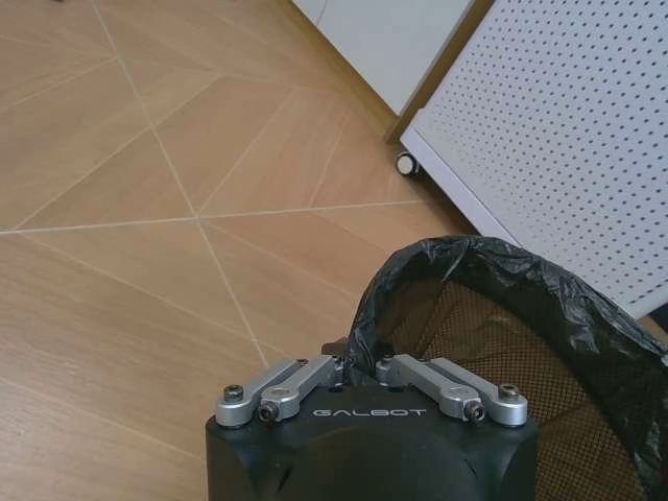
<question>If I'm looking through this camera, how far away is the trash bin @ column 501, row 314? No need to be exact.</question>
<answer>265mm.</answer>
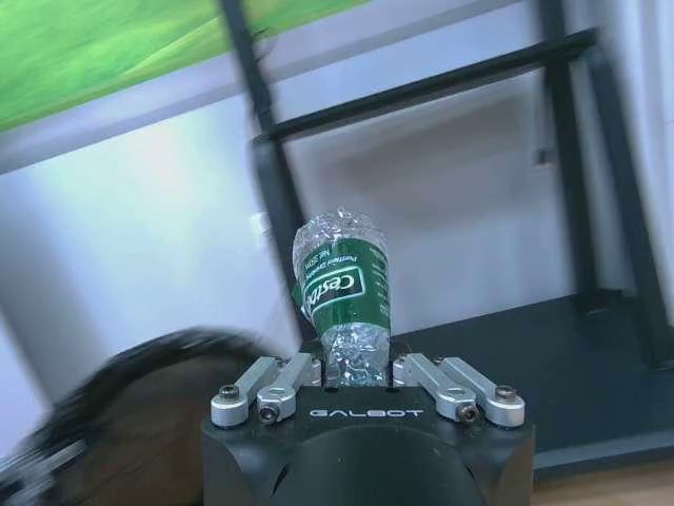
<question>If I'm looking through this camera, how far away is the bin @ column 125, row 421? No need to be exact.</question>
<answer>367mm.</answer>
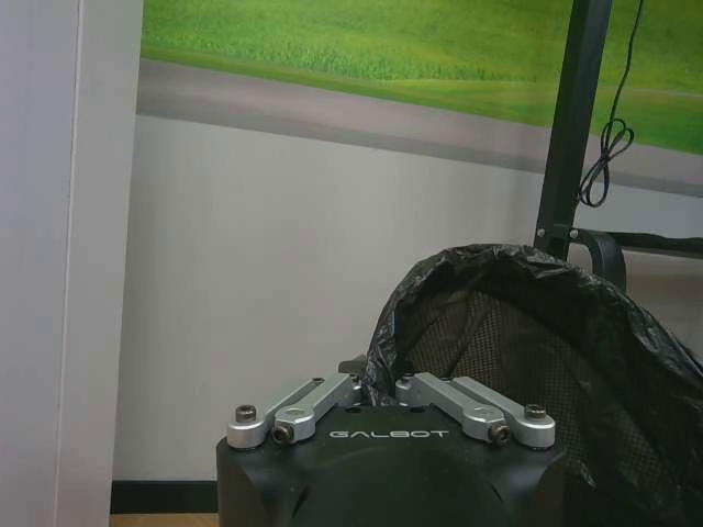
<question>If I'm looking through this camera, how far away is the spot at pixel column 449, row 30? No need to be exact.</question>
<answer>757mm.</answer>
